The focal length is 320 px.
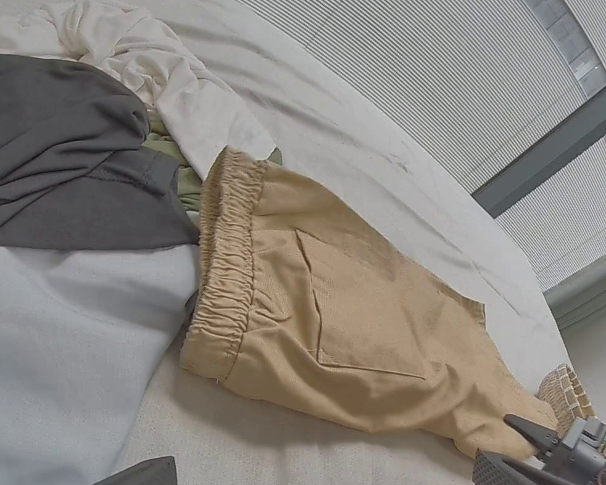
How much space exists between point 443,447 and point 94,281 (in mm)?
330

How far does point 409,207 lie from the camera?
0.556 metres

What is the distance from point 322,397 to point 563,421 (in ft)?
1.547

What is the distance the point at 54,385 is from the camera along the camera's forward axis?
11.4 centimetres

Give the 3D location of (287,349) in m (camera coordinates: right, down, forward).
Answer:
(-0.009, 0.062, 0.177)

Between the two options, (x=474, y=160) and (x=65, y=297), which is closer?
(x=65, y=297)

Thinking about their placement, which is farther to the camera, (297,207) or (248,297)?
(297,207)

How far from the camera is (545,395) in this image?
42.6 cm

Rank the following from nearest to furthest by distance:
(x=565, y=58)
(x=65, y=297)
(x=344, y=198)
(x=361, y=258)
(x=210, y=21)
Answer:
1. (x=65, y=297)
2. (x=361, y=258)
3. (x=344, y=198)
4. (x=210, y=21)
5. (x=565, y=58)

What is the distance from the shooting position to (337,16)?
101.8 cm

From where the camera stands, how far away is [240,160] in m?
0.221

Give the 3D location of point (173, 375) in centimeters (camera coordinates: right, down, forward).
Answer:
(-7.7, 7.6, 16.9)

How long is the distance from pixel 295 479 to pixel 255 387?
6.8cm

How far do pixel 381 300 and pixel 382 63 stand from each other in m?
1.113

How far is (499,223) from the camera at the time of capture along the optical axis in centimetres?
133.2

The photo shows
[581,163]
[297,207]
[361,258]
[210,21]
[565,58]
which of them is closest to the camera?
[297,207]

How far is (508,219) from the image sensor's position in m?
1.324

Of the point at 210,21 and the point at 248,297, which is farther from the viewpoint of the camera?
the point at 210,21

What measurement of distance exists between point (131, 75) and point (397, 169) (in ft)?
1.783

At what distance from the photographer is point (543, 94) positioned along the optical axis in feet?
3.514

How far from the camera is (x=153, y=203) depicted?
20.4 centimetres

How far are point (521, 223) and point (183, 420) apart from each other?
5.291 feet

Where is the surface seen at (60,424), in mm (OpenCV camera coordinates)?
(-111, 76, 108)
